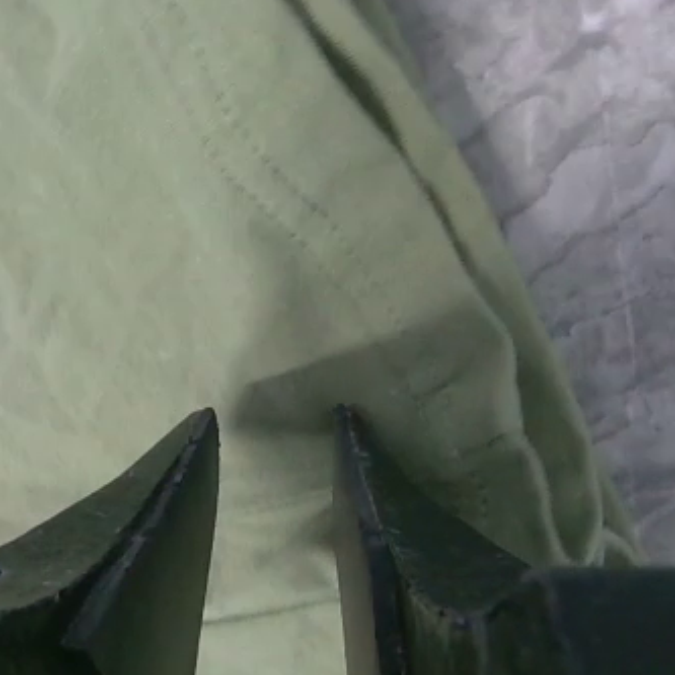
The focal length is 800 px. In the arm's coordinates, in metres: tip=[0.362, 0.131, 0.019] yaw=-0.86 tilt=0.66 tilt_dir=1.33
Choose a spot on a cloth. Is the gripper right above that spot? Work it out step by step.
Cloth: pixel (43, 256)
Where the gripper would land: (284, 422)
Error right in the image ≈ -0.056 m
Error up in the image ≈ 0.027 m
Image right, in the arm's axes = (cos(yaw), sin(yaw)) = (cos(-0.86), sin(-0.86)) = (0.652, -0.758)
Image up, in the arm's axes = (-sin(yaw), cos(yaw)) = (0.758, 0.652)
Move = error right × image right + error up × image up = -0.056 × (0.652, -0.758) + 0.027 × (0.758, 0.652) = (-0.016, 0.060) m
Goal = tip + move = (0.362, 0.131) + (-0.016, 0.060) = (0.346, 0.191) m
Length of the move = √((-0.016)² + 0.060²) = 0.062 m
Lined up (within 0.02 m)? 0.062 ≥ 0.02, so no
